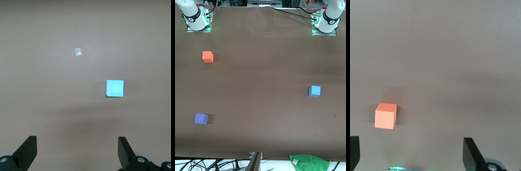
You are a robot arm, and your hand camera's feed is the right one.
Can you tell how far the orange block at pixel (386,117) is from the camera? -> I'd say 559 mm.
What lateral offset separates the orange block at pixel (386,117) from the gripper's fingertips? -> Something like 107 mm left.
